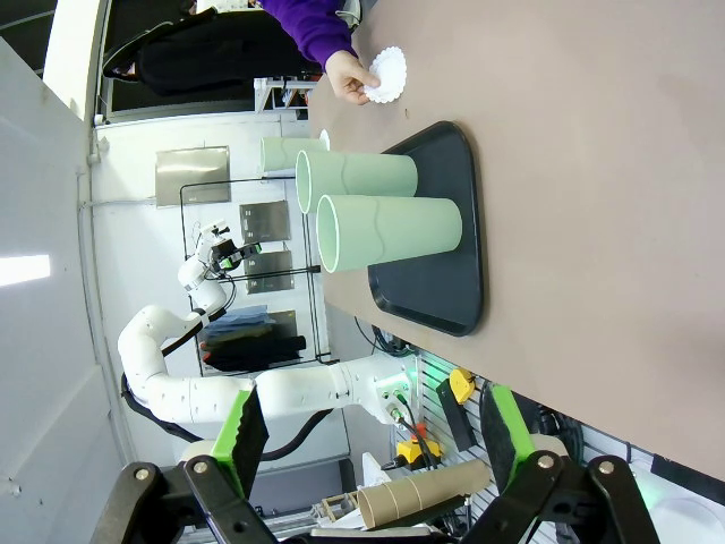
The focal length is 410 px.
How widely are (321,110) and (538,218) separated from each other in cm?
77.0

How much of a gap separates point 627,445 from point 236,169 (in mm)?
4188

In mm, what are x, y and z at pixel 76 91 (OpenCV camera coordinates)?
(-2720, -1808, 2909)

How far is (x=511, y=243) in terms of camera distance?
40.1cm

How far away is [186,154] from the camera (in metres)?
3.80

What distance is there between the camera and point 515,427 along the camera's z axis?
10.6 cm

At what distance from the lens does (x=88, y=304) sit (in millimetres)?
3310

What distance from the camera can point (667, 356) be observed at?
0.786 feet

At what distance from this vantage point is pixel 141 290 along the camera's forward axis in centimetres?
369.8

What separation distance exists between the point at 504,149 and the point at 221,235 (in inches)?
37.73

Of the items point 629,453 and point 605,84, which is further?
point 629,453

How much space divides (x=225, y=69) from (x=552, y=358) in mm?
2406

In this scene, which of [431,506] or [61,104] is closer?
[431,506]

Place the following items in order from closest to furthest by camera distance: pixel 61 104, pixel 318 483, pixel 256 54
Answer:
pixel 256 54
pixel 61 104
pixel 318 483

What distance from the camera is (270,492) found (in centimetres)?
472.8

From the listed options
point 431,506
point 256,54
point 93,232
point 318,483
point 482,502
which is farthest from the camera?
point 318,483

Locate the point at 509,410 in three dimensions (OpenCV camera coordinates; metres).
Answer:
(0.043, 0.038, 0.114)

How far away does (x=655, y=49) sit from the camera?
20.5 cm

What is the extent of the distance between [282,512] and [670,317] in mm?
5537

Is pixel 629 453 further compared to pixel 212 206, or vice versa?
pixel 212 206

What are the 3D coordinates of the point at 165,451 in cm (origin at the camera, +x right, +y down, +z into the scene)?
(-212.5, 180.2, 380.6)

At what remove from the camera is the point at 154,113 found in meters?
3.65

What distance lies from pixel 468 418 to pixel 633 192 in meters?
0.62
